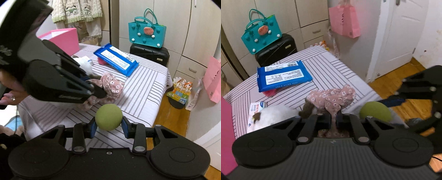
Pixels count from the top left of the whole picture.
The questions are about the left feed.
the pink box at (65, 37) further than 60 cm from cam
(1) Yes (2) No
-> 2
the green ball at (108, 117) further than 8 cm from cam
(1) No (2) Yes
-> 2
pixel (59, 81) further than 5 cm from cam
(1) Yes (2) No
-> 1
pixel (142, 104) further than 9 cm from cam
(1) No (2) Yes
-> 2
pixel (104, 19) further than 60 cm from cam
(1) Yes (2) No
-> 1
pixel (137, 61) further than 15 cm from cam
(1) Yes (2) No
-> 1
